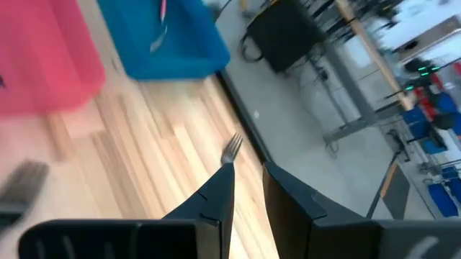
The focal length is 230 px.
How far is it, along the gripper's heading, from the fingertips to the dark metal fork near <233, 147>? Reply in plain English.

The forward distance from the fingertips along the tool axis to the dark metal fork near <233, 147> is 29.8 cm.

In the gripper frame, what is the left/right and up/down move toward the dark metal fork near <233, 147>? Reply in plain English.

The in-plane displacement from the gripper axis to the dark metal fork near <233, 147> amounts to 0.3 cm to the left and 12.6 cm down.

